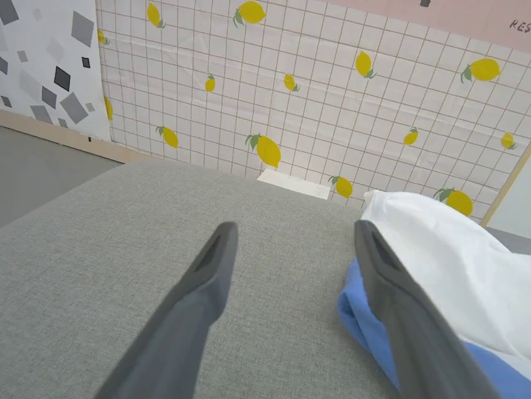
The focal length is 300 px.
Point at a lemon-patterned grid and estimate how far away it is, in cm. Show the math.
Position in the image: (321, 92)
Edges: (101, 54), (530, 136)
Span in the image = sqrt((530 - 101)^2 + (136 - 54)^2) = 437 px
True span: about 126.3 cm
Distance = focal length * true span / span in the image = 300 * 126.3 / 437 = 86.7 cm
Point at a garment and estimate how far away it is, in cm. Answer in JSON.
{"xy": [505, 293], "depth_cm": 25.9}
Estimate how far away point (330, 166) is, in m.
0.935
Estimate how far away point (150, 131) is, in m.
1.037
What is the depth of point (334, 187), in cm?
96.6
